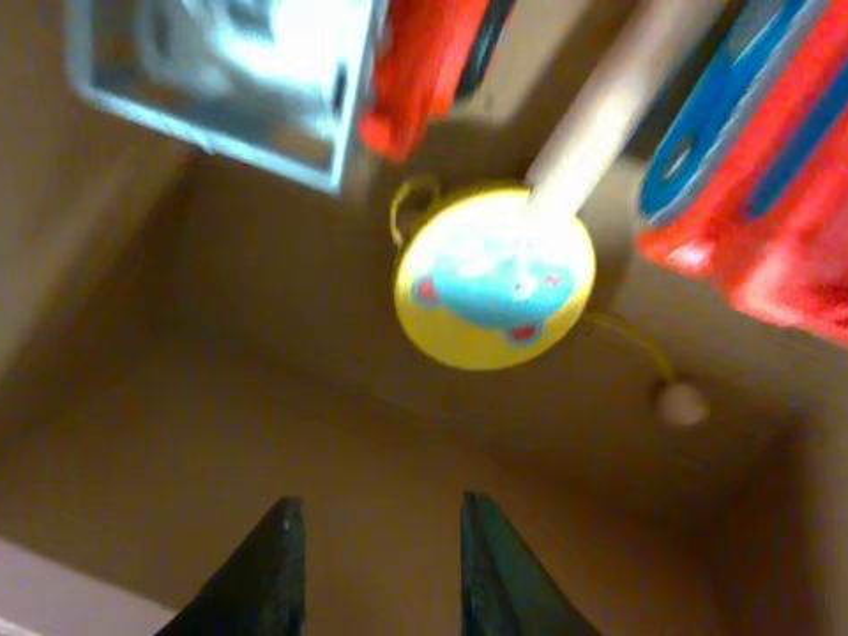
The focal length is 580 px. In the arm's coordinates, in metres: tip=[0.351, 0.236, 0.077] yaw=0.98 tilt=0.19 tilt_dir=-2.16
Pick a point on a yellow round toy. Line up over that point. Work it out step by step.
Yellow round toy: at (495, 276)
Where the gripper would land: (412, 354)
Error right in the image ~ 0.018 m
Error up in the image ~ 0.023 m
Image right, in the arm's axes = (cos(yaw), sin(yaw)) = (cos(0.98), sin(0.98)) = (0.557, 0.830)
Image up, in the arm's axes = (-sin(yaw), cos(yaw)) = (-0.830, 0.557)
Move = error right * image right + error up * image up = 0.018 * (0.557, 0.830) + 0.023 * (-0.830, 0.557) = (-0.009, 0.028) m
Goal = tip + move = (0.351, 0.236) + (-0.009, 0.028) = (0.342, 0.264) m
Length of the move = sqrt((-0.009)**2 + 0.028**2) = 0.029 m
Lined up before moving (within 0.02 m)? 0.029 >= 0.02, so no
